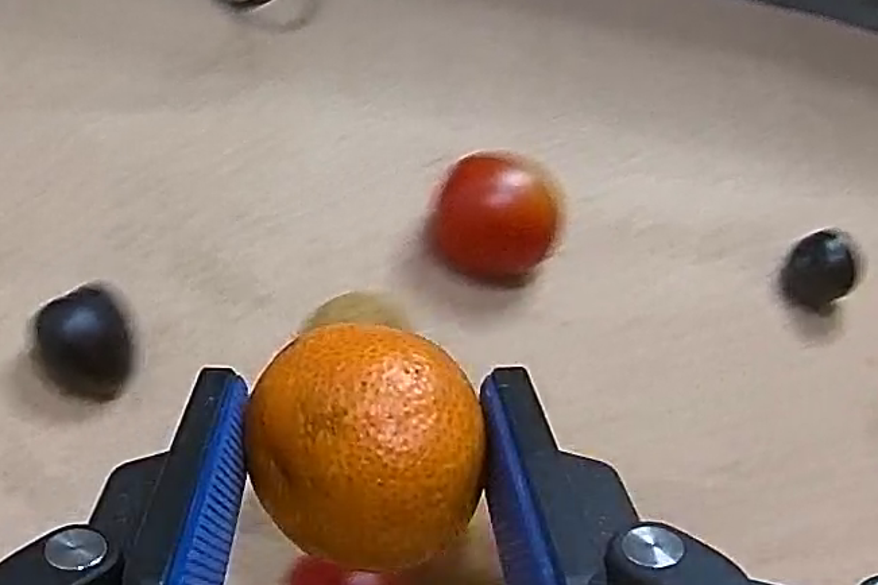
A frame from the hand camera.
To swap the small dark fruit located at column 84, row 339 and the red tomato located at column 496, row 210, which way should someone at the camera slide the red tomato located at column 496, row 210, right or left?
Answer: left
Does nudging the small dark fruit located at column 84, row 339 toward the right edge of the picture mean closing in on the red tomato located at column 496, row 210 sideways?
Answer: yes
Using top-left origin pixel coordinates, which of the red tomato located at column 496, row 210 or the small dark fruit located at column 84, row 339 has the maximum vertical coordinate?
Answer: the small dark fruit
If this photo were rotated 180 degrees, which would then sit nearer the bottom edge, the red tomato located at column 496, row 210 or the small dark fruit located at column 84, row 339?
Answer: the red tomato
